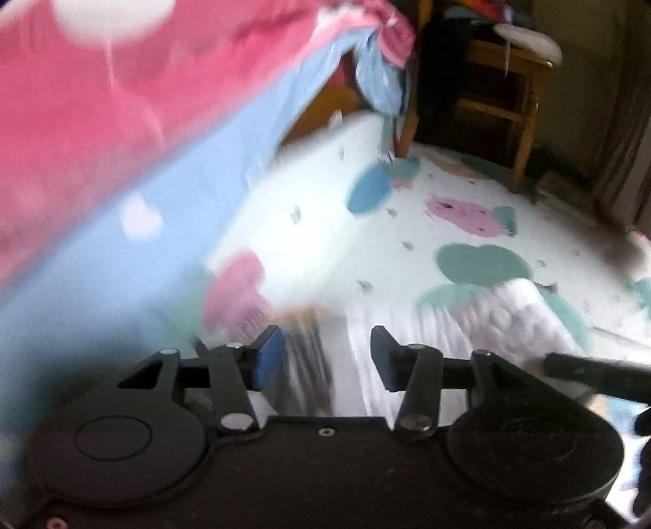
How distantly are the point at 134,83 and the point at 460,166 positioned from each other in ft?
3.113

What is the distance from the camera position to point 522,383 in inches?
2.84

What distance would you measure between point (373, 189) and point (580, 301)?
0.517 m

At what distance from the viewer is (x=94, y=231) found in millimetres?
167

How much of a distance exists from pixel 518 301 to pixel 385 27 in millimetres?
565

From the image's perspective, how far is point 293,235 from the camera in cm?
44.5

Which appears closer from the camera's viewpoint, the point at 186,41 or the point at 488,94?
the point at 186,41

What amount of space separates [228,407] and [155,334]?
0.726 ft

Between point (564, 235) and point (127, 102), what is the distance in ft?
2.868

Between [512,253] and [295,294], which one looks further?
[512,253]

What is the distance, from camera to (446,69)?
631mm

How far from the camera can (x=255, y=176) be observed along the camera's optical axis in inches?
12.04

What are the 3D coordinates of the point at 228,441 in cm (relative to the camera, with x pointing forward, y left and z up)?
(5.3, 2.1, -3.7)

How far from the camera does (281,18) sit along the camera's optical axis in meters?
0.223

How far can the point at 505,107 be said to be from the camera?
670mm

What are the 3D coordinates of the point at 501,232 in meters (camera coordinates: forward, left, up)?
(0.598, -0.389, 0.069)

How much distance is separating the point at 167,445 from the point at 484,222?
71.0 centimetres

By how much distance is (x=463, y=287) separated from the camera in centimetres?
46.7

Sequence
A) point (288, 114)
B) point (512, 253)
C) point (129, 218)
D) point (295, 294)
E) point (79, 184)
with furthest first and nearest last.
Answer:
point (512, 253)
point (295, 294)
point (288, 114)
point (129, 218)
point (79, 184)

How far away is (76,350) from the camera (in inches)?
6.43

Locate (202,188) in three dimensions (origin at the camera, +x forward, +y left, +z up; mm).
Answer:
(248, 111, 67)

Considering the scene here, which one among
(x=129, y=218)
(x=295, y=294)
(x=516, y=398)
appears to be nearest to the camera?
(x=516, y=398)

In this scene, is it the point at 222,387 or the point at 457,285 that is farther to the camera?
the point at 457,285
